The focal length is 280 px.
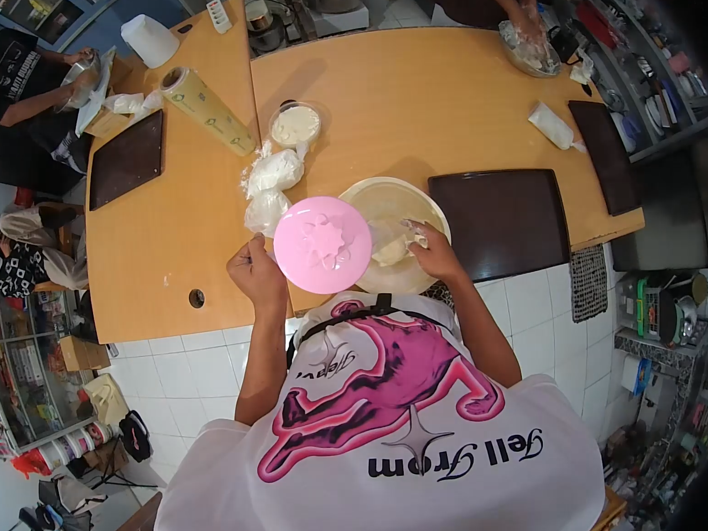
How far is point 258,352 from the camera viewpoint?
348mm

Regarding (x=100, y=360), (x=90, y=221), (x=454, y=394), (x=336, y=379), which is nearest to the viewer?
(x=454, y=394)

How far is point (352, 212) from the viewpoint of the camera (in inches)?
13.58

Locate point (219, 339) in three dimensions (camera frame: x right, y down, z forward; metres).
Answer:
(-0.702, 0.394, 1.324)

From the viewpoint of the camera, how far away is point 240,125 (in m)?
0.504

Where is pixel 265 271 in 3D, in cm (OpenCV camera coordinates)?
(-10.5, 0.8, 32.3)

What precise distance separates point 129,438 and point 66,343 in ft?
2.707

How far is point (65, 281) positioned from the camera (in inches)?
35.13

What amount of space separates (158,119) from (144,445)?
2061mm

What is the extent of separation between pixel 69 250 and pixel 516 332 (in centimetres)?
269.4

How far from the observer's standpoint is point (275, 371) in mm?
356

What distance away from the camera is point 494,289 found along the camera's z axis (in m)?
1.312

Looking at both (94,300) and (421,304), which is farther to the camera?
(94,300)

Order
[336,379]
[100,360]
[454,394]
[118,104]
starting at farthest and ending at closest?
1. [100,360]
2. [118,104]
3. [336,379]
4. [454,394]

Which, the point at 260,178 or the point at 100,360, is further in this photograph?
the point at 100,360

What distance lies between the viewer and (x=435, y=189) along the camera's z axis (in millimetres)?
589

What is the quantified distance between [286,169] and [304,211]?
0.867ft

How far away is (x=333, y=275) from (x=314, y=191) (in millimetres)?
326

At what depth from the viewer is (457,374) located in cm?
24.7

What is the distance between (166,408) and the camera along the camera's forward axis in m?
1.352

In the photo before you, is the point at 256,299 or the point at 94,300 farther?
the point at 94,300

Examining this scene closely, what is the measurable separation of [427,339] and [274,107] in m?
0.636

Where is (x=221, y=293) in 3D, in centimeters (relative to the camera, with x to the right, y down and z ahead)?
(-31.0, 6.5, 60.3)
